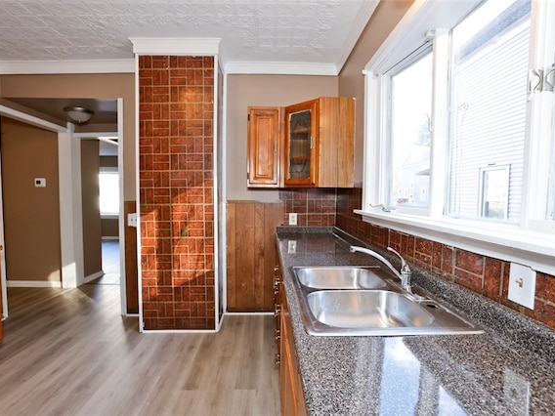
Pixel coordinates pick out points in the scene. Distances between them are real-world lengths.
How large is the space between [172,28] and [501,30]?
7.17 ft

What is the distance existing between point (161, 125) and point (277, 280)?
1.67m

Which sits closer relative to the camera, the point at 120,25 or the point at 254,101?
the point at 120,25

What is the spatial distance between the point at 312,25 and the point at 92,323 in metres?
3.29

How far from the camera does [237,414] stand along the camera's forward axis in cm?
165

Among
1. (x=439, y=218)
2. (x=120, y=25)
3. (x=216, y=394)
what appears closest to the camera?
(x=439, y=218)

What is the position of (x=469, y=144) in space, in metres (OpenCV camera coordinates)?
(0.82, -0.27, 1.22)

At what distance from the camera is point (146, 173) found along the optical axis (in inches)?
99.3

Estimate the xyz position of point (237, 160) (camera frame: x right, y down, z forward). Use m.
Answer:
(-0.41, -0.49, 2.95)

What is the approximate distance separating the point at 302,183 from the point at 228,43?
137 centimetres

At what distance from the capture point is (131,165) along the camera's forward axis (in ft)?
9.26

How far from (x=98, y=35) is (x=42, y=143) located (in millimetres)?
2150

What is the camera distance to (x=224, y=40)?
243 cm

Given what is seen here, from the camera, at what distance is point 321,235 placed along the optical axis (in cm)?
278

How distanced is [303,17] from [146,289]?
2.56m

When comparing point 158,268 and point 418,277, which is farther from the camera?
point 158,268

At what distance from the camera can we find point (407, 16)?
1.38 meters

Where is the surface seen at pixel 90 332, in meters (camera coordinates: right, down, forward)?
(-1.70, 1.13, 2.60)

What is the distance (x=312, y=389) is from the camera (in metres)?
0.60

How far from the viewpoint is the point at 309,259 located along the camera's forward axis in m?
1.76

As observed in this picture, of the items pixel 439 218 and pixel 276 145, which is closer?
pixel 439 218

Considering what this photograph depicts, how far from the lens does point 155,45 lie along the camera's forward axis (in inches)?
95.6

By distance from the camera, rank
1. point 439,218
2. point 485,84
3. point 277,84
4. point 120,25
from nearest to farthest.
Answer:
point 485,84 < point 439,218 < point 120,25 < point 277,84
